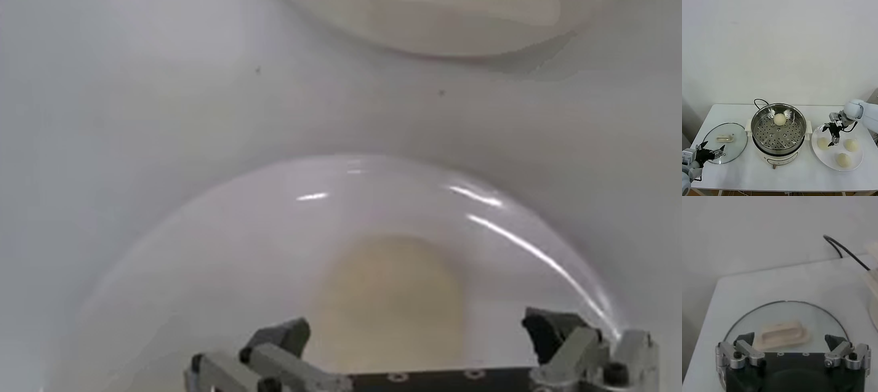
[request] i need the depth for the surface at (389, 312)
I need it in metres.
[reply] 0.288 m
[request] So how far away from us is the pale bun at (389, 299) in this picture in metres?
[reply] 0.289 m
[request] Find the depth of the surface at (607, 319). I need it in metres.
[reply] 0.279 m
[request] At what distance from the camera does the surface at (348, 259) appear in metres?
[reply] 0.290 m
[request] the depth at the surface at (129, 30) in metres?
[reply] 0.322 m
